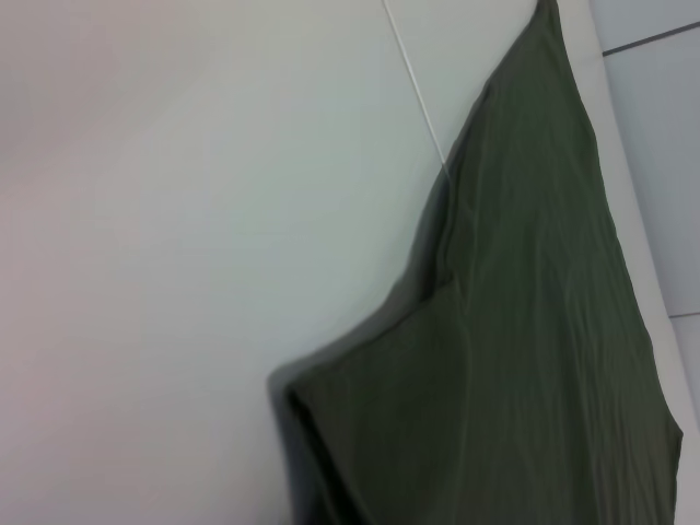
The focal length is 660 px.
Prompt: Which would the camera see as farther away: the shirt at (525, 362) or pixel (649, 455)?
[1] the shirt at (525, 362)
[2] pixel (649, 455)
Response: [2]

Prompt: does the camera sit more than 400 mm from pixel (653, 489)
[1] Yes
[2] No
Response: [1]

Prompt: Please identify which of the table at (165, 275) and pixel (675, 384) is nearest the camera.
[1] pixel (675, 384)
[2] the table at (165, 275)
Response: [2]

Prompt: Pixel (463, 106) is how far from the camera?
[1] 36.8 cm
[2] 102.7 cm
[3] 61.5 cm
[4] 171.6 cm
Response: [1]

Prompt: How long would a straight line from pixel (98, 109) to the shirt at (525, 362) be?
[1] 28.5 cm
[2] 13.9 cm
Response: [1]

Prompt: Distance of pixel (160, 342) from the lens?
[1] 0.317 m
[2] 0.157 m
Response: [2]

